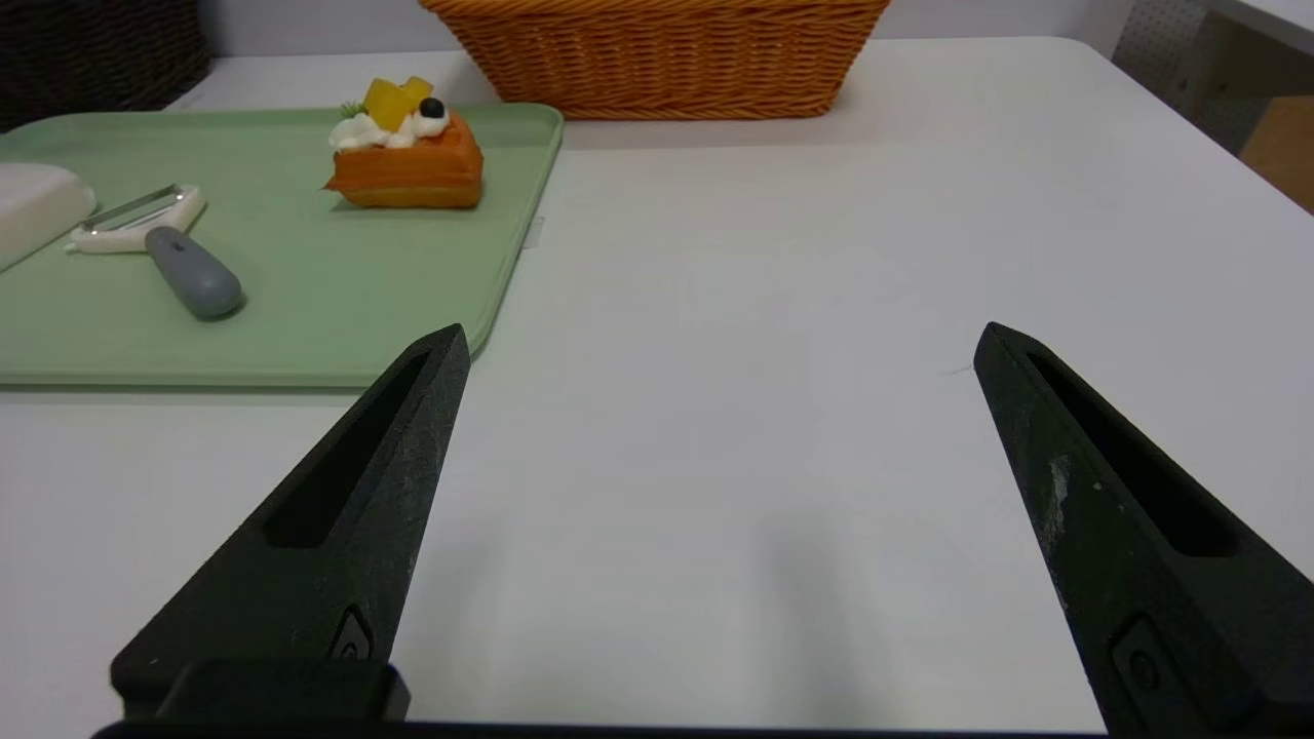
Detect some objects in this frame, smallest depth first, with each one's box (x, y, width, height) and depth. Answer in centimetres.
- green cutting board: [0, 104, 562, 284], 31.5 cm
- vegetable peeler: [66, 184, 177, 135], 34.0 cm
- white plastic object: [0, 163, 95, 108], 35.0 cm
- white plastic object: [66, 185, 139, 69], 35.9 cm
- orange wicker basket: [419, 0, 471, 119], 41.5 cm

